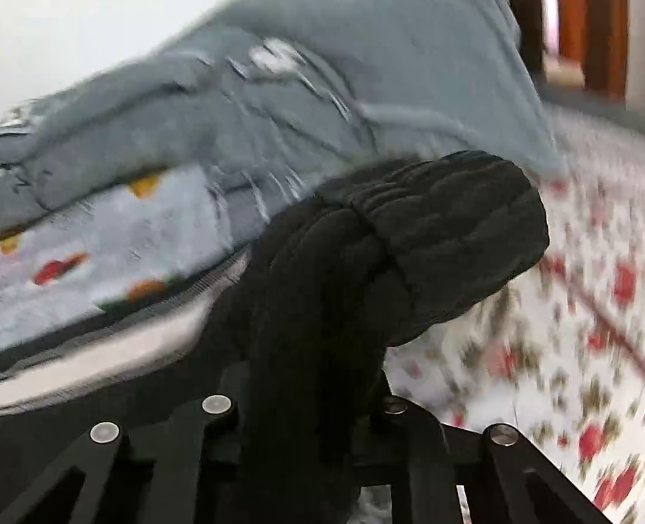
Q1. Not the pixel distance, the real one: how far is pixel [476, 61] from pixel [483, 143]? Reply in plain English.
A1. Straight line: 10.1 cm.

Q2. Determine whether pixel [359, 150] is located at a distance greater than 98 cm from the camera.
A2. no

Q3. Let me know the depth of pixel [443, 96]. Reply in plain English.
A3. It's 32.3 cm away.

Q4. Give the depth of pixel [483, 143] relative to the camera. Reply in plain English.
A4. 31.7 cm.

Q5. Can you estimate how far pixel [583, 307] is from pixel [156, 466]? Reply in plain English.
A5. Just about 24.8 cm.

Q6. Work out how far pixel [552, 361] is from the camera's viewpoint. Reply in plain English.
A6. Roughly 17.5 cm.

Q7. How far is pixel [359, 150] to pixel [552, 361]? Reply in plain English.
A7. They're about 30.6 cm apart.

